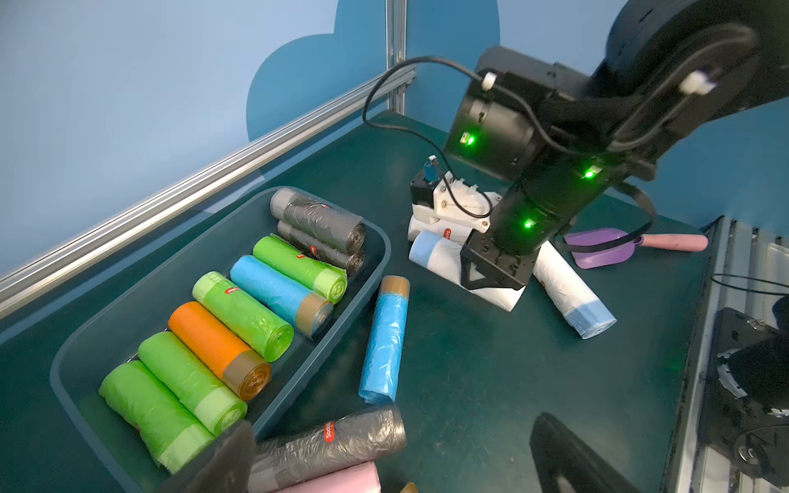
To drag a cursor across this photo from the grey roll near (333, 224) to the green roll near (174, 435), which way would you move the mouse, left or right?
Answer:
Left
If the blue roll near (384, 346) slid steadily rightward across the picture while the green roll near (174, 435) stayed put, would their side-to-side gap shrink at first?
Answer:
No
